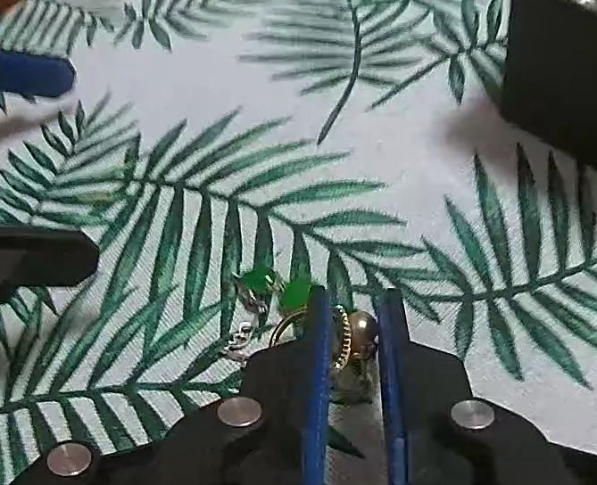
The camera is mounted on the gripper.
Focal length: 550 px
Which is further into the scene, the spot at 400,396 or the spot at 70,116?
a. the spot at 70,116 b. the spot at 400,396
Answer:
a
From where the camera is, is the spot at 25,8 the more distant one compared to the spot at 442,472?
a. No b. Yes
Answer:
b
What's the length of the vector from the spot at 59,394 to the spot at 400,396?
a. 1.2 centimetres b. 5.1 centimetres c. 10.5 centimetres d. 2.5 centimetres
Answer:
c
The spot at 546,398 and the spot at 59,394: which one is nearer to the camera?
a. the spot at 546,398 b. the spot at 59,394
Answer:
a
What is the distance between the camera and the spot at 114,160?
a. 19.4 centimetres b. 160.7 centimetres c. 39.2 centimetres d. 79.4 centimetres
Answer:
a
